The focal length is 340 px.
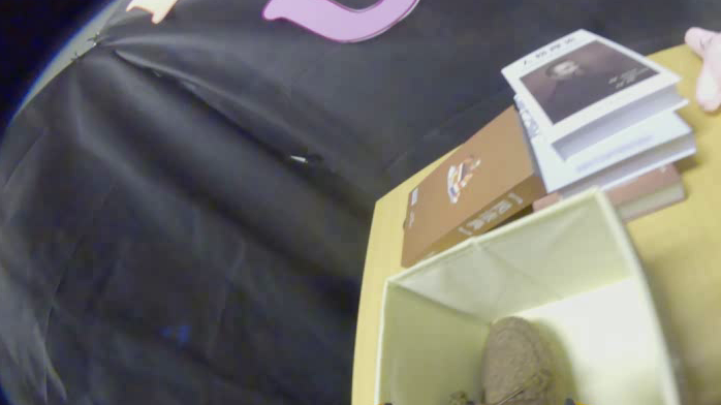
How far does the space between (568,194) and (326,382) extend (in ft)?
2.478

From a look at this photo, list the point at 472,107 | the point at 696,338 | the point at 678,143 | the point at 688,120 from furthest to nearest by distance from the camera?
the point at 472,107 > the point at 688,120 > the point at 678,143 > the point at 696,338

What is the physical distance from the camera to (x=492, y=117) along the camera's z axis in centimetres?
79.4

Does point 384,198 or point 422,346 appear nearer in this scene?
point 422,346

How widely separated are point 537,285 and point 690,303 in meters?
0.151

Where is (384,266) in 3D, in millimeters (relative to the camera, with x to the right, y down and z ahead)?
(47, 144, 666)

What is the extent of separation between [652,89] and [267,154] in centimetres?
87.8

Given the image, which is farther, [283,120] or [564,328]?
[283,120]

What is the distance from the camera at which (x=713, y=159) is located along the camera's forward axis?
0.756 ft

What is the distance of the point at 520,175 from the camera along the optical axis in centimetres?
36.8

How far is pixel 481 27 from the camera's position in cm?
64.1

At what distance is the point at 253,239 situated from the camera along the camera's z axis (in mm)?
841

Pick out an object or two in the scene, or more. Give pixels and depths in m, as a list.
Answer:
- brown book (463, 190): 0.470 m

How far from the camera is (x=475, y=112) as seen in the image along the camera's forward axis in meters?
0.798

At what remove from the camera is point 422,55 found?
0.733 metres

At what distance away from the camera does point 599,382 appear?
194mm

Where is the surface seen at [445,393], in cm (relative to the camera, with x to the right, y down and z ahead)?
(6.5, 18.9, 24.4)

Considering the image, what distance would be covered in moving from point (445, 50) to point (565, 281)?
67.4 cm
